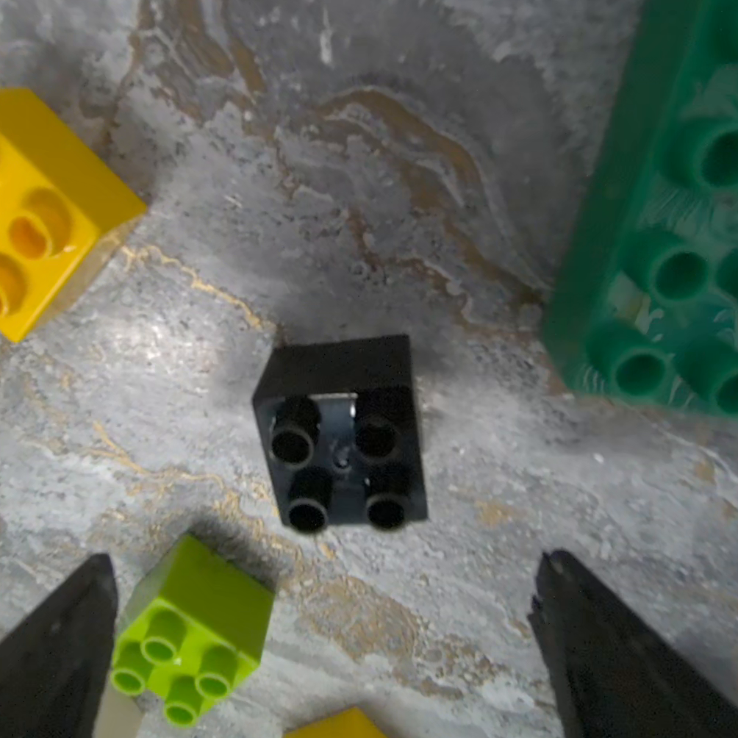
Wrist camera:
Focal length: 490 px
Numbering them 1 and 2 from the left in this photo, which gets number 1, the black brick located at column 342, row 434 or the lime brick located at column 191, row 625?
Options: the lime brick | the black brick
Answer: the lime brick
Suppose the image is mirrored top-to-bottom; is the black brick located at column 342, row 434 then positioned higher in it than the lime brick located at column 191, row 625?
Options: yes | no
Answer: no
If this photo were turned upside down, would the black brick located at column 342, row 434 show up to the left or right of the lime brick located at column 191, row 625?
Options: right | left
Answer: left
